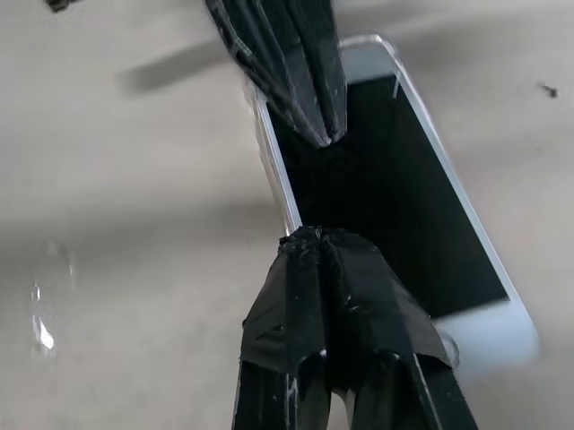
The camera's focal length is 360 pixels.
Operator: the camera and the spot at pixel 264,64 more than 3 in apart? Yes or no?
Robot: Yes
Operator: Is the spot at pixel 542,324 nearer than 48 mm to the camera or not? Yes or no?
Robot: No
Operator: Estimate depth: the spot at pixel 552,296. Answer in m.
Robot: 0.099 m
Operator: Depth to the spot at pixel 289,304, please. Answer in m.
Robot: 0.062 m
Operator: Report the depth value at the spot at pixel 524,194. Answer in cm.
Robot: 11.0 cm
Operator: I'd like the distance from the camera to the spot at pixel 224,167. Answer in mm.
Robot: 114 mm
